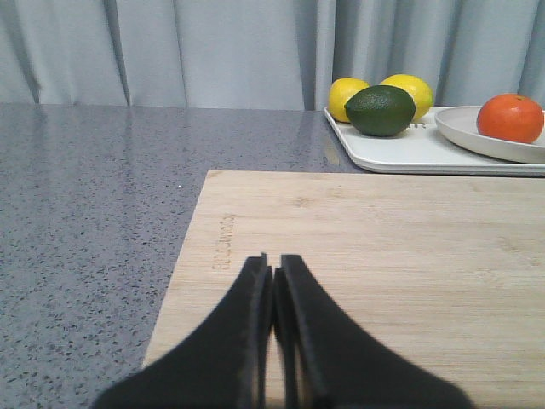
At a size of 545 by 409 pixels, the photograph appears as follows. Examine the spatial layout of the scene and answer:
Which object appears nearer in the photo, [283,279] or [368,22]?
[283,279]

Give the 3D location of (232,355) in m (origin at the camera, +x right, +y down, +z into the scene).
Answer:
(-0.007, 0.028, 0.069)

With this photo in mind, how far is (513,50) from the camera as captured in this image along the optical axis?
26.27 inches

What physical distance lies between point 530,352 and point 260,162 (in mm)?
310

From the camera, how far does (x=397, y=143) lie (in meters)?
0.521

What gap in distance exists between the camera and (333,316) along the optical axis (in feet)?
0.276

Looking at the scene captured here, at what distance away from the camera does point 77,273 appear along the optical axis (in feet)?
0.850

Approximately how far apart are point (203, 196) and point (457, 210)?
0.197 meters

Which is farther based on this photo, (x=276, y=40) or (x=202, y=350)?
(x=276, y=40)

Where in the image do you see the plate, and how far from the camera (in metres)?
(477, 141), 0.469 metres

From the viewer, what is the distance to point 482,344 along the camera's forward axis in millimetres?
195

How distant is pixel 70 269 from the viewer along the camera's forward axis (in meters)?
0.262

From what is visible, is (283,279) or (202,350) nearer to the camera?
(202,350)

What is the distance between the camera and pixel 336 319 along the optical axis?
0.274 ft

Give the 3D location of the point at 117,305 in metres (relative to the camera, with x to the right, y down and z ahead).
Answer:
(-0.086, 0.066, 0.232)

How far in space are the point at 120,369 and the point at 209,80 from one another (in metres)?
0.531

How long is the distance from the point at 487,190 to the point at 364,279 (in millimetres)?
185

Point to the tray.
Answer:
[410, 153]

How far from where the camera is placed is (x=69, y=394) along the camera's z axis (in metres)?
0.179
